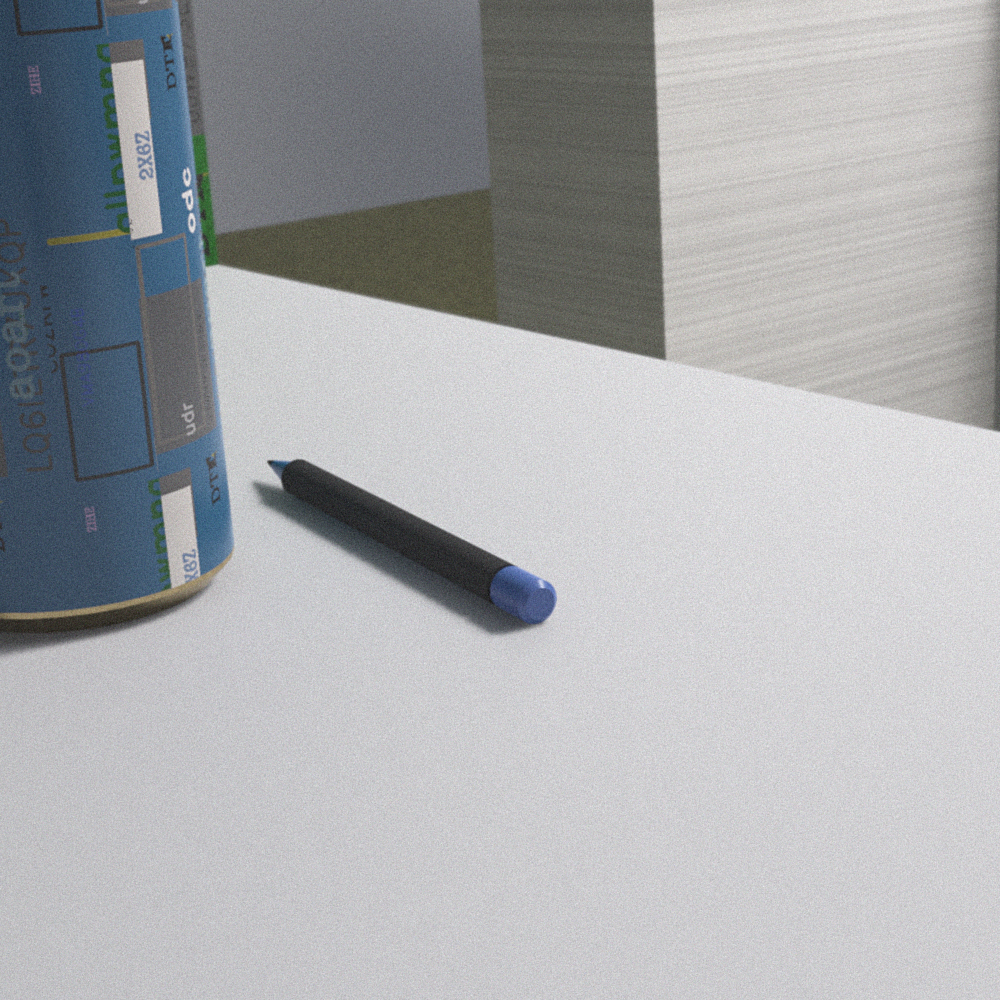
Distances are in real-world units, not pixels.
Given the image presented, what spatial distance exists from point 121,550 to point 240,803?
0.234 feet

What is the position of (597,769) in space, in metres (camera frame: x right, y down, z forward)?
(0.013, 0.035, 0.251)

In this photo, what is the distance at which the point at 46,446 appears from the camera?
299 millimetres

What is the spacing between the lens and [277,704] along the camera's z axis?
27.8 centimetres

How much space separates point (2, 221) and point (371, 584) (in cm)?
8.4

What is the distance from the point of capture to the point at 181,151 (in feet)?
1.004

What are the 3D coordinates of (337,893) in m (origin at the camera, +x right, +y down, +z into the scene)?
(-0.019, 0.045, 0.224)

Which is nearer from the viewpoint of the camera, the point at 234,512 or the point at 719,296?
the point at 234,512

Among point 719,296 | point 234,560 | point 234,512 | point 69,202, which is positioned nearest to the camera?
point 69,202

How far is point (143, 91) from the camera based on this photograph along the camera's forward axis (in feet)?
0.968

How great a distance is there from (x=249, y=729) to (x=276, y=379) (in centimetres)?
21.0

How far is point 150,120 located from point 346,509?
84 millimetres

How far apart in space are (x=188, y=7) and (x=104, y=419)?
1.184 feet

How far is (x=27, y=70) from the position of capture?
283 mm

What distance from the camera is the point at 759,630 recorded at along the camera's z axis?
0.295 m

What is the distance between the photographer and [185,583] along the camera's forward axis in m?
0.316

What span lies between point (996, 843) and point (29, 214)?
16.4 cm

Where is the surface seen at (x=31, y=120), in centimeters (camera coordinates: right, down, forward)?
(-6.9, -5.6, 28.5)

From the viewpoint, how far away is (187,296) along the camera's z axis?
1.015 ft

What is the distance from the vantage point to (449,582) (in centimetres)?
32.4

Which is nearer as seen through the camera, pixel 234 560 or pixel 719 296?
pixel 234 560

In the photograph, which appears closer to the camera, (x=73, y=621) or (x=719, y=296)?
(x=73, y=621)

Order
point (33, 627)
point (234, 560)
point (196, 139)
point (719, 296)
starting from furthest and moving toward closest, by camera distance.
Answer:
1. point (719, 296)
2. point (196, 139)
3. point (234, 560)
4. point (33, 627)
